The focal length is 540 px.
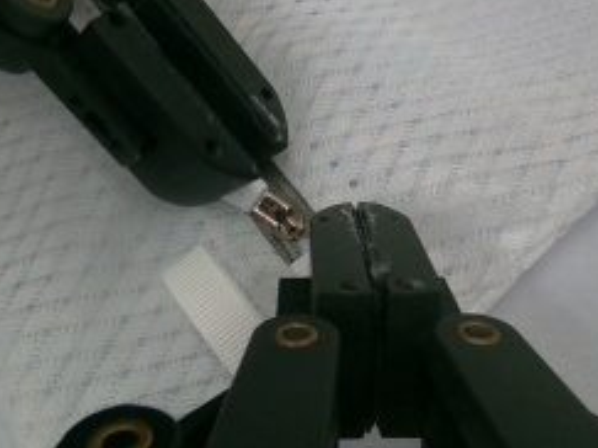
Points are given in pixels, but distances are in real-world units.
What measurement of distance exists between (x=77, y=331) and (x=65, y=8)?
0.227 ft

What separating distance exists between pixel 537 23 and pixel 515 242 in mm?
58

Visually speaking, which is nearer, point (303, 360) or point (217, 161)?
point (303, 360)

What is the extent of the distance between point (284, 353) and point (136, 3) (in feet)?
0.273

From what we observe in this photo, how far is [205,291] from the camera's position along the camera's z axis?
4.70 inches

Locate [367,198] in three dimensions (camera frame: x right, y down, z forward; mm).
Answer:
(16, -6, 121)

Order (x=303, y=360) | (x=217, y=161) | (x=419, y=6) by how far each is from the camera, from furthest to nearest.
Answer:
(x=419, y=6) → (x=217, y=161) → (x=303, y=360)

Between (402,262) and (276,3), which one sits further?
(276,3)

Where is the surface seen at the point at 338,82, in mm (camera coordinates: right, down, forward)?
(10, -36, 135)

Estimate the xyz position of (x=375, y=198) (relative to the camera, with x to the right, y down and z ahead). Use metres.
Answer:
(0.017, -0.006, 0.121)

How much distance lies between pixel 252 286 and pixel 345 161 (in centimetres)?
3.6

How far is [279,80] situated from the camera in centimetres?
14.0

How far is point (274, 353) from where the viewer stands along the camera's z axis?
61mm

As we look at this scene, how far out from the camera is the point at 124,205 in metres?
0.134

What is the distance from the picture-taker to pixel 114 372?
0.385ft

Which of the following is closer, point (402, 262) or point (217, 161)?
point (402, 262)

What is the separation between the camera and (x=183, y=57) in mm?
110

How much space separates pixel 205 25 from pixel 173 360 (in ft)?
0.230

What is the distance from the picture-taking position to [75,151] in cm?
14.2

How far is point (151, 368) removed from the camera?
0.380 feet

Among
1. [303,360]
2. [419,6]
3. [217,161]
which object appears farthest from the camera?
[419,6]

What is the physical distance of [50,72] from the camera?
0.097 m
